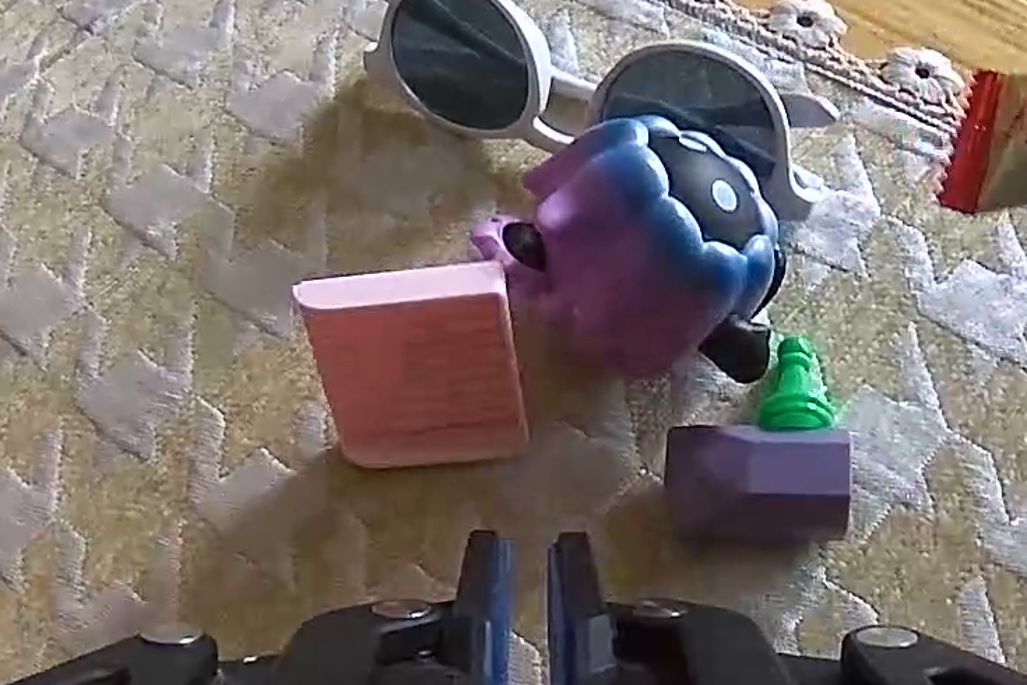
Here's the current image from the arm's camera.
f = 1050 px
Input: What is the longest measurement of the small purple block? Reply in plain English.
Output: The longest visible dimension of the small purple block is 36mm.
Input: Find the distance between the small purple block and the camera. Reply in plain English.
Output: The small purple block has a depth from the camera of 191mm.
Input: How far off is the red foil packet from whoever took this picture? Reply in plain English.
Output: The range from the camera to the red foil packet is 154mm.
